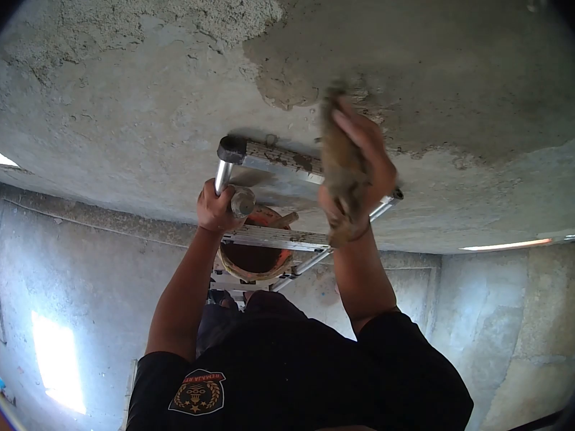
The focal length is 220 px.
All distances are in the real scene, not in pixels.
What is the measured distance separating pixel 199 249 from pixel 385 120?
1.368 ft

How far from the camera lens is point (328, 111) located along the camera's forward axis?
7.14 inches

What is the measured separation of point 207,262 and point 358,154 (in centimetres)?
37.3

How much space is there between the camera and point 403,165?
0.373 meters

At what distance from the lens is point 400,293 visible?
286.6cm

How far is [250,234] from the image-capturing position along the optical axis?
610 mm

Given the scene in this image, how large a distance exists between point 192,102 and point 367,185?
24.7 cm

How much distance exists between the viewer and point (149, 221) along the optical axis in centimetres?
162.5

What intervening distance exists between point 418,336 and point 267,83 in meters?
0.472

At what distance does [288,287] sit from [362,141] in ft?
6.645

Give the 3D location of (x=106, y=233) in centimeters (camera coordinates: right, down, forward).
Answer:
(-161.0, 16.0, 147.4)

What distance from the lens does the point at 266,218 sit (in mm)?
857

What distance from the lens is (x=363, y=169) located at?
17.8 cm

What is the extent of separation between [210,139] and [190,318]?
0.326m

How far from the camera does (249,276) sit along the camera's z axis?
65.8cm

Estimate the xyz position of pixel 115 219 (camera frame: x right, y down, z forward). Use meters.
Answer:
(-1.499, 0.034, 1.500)

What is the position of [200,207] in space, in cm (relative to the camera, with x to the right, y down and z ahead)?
(-18.7, -1.7, 45.1)

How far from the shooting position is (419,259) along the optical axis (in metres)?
2.874
